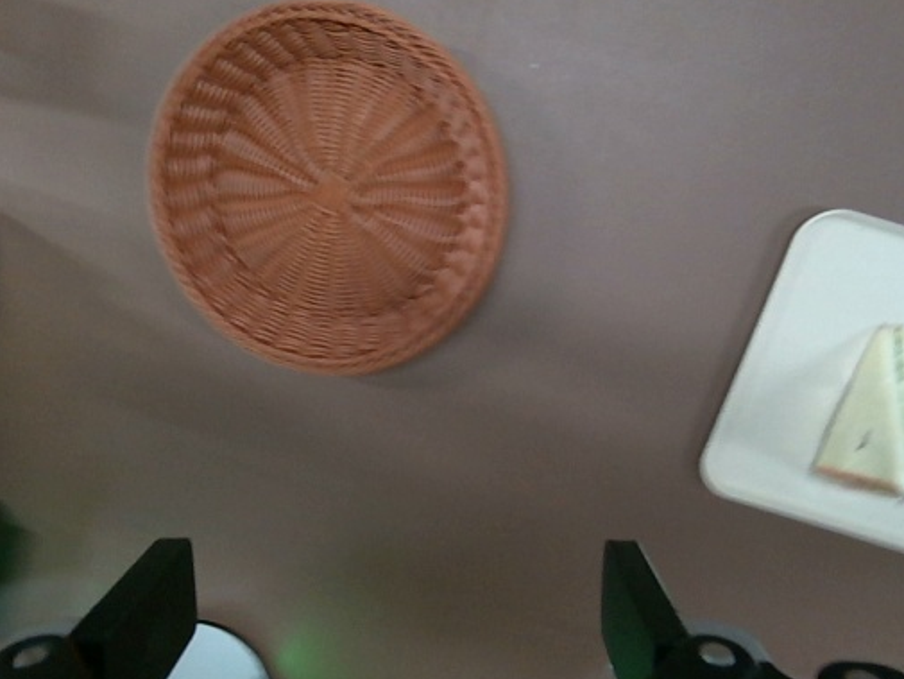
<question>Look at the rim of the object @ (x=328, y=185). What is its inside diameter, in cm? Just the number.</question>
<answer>28</answer>
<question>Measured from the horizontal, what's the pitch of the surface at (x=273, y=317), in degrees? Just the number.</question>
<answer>47</answer>
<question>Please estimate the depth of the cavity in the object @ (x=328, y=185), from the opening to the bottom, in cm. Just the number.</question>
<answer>4</answer>
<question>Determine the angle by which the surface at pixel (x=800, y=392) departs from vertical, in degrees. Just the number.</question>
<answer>90</answer>
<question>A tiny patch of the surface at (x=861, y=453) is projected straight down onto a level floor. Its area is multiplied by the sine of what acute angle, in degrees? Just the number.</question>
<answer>83</answer>
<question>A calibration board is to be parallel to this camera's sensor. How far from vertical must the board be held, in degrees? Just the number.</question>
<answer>73</answer>
